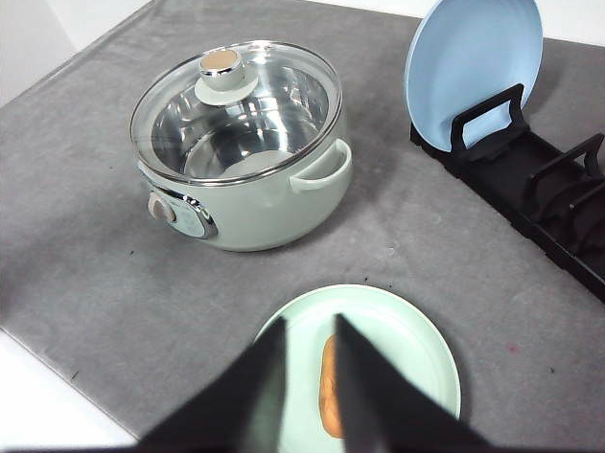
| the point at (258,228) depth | 468 millimetres. |
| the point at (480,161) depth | 546 millimetres. |
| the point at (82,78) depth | 837 millimetres. |
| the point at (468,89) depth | 544 millimetres. |
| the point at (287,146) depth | 601 millimetres. |
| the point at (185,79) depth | 549 millimetres. |
